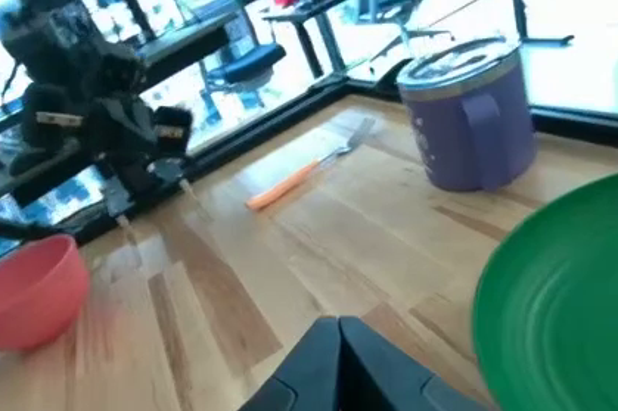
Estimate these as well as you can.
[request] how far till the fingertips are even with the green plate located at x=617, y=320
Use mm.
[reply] Around 146 mm to go.
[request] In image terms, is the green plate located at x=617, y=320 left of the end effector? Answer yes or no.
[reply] No
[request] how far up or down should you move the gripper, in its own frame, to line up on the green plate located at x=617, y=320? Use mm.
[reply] It's 74 mm down in the gripper's frame.
